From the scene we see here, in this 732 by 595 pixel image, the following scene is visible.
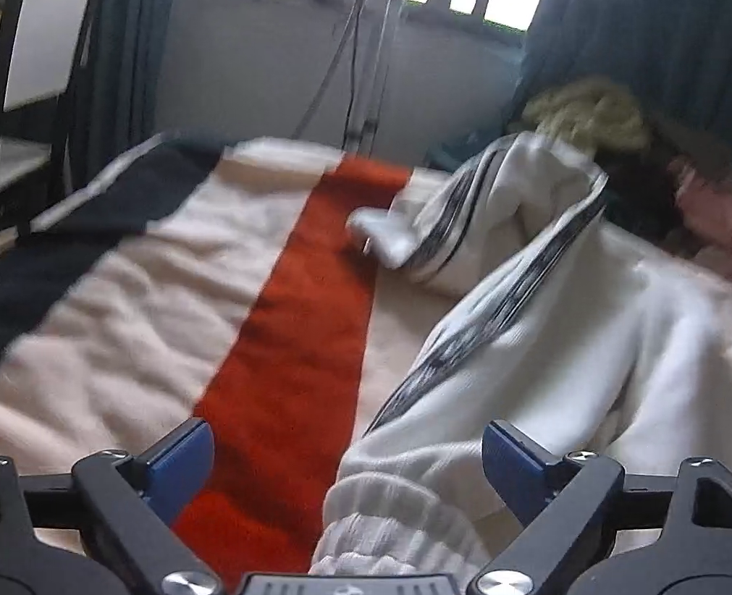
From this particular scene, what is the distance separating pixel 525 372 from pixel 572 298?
11.6 cm

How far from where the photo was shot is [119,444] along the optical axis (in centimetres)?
25.7

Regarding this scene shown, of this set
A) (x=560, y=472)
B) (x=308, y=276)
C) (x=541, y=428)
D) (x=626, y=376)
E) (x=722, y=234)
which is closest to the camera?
(x=560, y=472)

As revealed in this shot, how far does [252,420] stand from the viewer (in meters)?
0.305

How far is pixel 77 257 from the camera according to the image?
0.369 meters

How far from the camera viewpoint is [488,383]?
30.1 cm

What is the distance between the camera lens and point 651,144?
58.08 inches

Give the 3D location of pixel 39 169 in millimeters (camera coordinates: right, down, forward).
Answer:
(-907, -360, 1292)

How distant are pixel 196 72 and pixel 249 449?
1798mm

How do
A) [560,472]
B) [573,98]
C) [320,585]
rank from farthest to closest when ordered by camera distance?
1. [573,98]
2. [560,472]
3. [320,585]

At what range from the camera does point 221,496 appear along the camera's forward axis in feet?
0.830

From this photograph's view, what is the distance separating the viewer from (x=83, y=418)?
263 mm

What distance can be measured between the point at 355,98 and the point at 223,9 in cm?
57.8

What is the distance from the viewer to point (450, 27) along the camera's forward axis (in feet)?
5.642

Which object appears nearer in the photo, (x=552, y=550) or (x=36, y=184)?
(x=552, y=550)

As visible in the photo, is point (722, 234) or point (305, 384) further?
point (722, 234)

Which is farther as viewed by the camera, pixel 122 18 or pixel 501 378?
pixel 122 18

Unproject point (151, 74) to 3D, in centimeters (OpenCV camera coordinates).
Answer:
(-75.5, -79.4, 171.1)

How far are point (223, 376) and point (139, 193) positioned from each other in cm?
26.2

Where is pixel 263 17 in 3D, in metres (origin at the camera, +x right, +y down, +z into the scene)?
(-0.349, -0.967, 1.677)

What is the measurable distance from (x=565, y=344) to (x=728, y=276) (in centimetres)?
120.5

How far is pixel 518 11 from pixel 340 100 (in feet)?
2.428

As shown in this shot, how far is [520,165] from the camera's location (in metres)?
0.525
